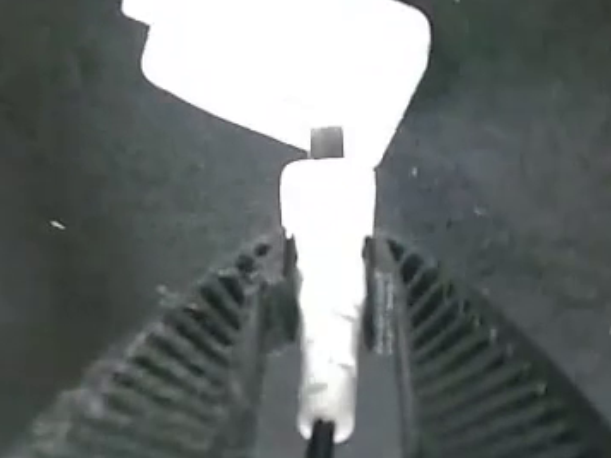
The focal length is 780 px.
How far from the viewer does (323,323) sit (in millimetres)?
128

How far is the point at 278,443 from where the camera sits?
0.741ft

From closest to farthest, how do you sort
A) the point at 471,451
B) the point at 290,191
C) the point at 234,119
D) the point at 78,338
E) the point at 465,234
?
the point at 471,451 → the point at 290,191 → the point at 234,119 → the point at 465,234 → the point at 78,338

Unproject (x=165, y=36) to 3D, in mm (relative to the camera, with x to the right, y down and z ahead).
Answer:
(-26, -35, 142)

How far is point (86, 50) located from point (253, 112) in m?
0.043

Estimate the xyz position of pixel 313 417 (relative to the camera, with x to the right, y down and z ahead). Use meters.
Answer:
(0.001, 0.029, 0.125)

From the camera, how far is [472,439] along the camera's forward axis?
0.089 metres

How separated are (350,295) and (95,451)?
0.052 metres

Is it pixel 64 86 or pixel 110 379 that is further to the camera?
pixel 64 86

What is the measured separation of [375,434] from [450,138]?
0.094 meters

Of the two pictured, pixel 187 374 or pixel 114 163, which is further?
pixel 114 163

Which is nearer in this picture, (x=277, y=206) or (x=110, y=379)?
(x=110, y=379)

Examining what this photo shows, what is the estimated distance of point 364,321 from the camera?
132mm

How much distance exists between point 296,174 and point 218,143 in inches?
2.04

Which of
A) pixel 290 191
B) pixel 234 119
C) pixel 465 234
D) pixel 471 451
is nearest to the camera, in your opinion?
pixel 471 451

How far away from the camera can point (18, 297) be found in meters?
0.206

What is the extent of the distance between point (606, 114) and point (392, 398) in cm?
9.6

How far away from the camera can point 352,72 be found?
0.447 feet

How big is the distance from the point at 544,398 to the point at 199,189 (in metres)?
0.106

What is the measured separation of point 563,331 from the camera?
19.0 cm

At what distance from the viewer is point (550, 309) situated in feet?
0.614

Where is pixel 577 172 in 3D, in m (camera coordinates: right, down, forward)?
(0.059, -0.012, 0.165)

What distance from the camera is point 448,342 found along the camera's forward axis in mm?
105
